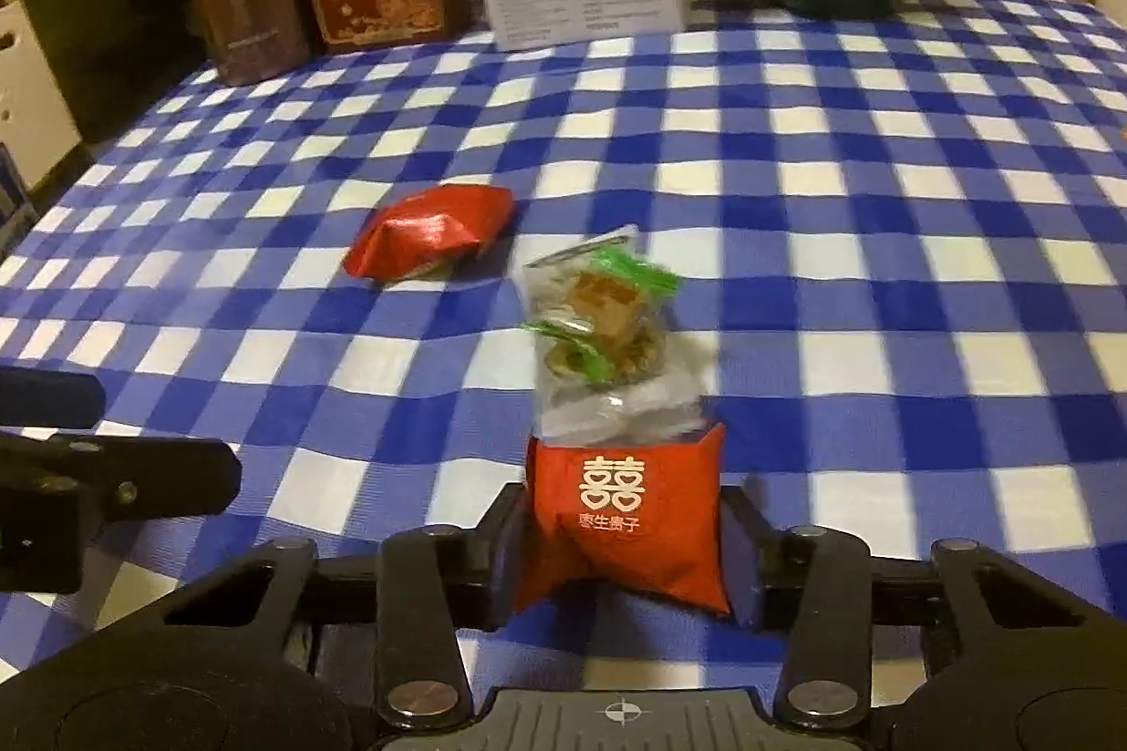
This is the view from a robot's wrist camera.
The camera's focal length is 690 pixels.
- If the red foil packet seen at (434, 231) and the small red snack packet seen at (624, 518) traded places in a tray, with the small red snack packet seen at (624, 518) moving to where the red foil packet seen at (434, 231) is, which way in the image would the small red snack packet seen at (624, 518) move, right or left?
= left
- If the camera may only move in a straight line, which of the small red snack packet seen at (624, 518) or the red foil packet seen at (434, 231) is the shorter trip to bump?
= the small red snack packet
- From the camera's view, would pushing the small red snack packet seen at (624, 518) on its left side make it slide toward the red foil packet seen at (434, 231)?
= no
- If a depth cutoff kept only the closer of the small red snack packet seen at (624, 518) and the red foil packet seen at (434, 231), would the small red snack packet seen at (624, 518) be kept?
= yes
